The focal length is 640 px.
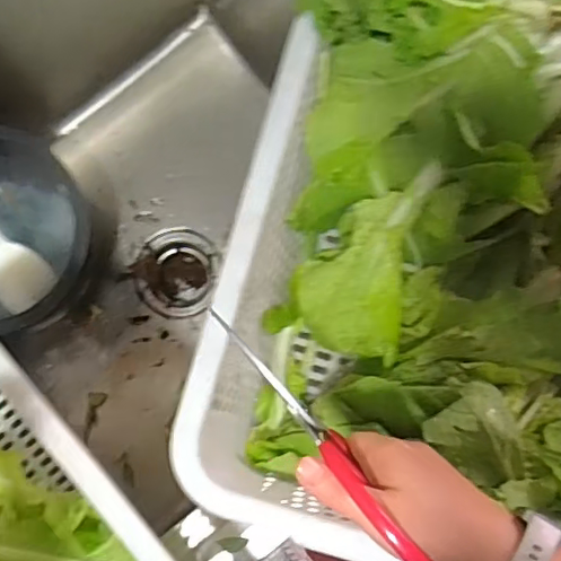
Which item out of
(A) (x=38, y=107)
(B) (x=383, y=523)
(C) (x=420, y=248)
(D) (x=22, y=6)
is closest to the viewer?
(B) (x=383, y=523)

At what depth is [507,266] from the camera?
20.85 inches

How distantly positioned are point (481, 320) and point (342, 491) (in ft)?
0.69

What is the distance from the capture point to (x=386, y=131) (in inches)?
19.62

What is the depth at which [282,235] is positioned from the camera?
52.3 cm

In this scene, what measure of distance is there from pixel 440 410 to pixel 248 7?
63.9 cm

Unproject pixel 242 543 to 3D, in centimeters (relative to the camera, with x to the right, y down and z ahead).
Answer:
(-3.4, 23.2, 53.5)

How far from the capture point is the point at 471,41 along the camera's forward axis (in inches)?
19.40

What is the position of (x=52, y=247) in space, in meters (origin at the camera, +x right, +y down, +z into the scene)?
(-0.285, -0.033, 0.853)

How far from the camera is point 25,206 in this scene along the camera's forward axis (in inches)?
32.98

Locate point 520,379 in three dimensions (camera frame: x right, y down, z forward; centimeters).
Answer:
(18.0, 7.5, 46.3)

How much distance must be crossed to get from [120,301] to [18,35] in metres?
0.33

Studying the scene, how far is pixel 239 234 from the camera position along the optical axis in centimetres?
46.1

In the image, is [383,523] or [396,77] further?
[396,77]

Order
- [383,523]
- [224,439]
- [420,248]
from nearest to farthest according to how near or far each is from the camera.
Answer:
[383,523]
[224,439]
[420,248]

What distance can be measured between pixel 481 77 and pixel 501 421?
9.82 inches

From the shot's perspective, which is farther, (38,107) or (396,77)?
(38,107)

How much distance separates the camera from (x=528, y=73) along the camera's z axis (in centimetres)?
48.7

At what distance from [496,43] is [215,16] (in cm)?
52.0

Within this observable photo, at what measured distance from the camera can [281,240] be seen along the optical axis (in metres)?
0.53

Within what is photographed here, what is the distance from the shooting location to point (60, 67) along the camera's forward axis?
35.64 inches

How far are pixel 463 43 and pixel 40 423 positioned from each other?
402mm
